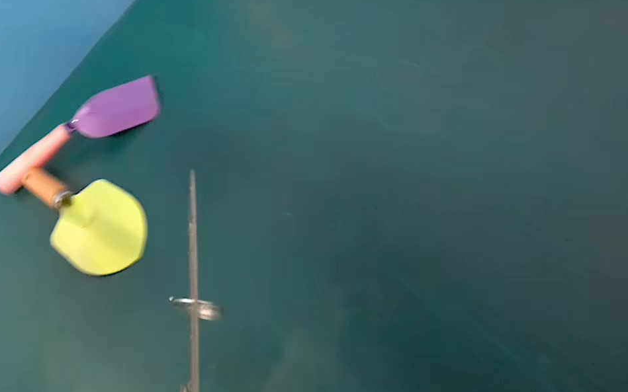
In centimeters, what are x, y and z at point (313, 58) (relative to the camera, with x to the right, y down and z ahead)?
(-0.6, -10.8, 38.7)

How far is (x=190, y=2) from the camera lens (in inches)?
19.91

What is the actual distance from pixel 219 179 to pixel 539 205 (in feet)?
0.663

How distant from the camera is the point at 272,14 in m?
0.438

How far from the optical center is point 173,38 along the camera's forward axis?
481mm

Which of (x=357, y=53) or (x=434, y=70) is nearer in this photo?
(x=434, y=70)

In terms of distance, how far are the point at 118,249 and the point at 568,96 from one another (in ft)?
1.019

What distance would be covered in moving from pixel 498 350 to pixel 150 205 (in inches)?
10.08

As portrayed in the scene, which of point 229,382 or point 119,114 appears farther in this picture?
point 119,114

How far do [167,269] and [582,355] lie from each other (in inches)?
9.32

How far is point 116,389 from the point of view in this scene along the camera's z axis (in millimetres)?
280

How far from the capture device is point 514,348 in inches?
9.47

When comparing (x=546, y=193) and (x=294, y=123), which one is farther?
(x=294, y=123)

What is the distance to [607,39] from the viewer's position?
31.4 centimetres

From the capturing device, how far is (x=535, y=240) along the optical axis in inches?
10.42

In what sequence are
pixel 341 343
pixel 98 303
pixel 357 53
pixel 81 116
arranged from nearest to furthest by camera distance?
1. pixel 341 343
2. pixel 98 303
3. pixel 357 53
4. pixel 81 116

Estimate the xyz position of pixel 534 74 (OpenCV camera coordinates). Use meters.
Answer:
(0.124, -0.068, 0.316)

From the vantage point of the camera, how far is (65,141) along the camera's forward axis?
419 mm

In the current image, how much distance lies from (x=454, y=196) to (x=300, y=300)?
104 mm

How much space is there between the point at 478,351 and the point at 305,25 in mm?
285

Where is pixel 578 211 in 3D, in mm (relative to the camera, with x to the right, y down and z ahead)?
(123, 7, 267)

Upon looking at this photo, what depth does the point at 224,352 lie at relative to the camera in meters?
0.275

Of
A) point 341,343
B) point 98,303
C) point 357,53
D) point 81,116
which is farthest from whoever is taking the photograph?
point 81,116
